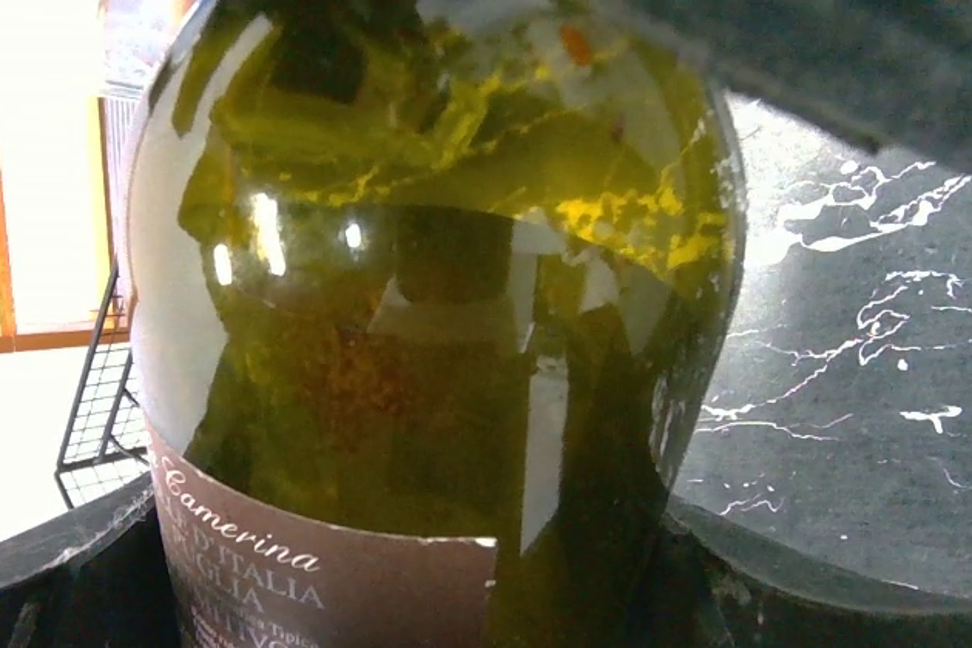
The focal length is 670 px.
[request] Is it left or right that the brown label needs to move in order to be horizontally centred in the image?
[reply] right
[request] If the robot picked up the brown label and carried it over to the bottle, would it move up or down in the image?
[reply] up
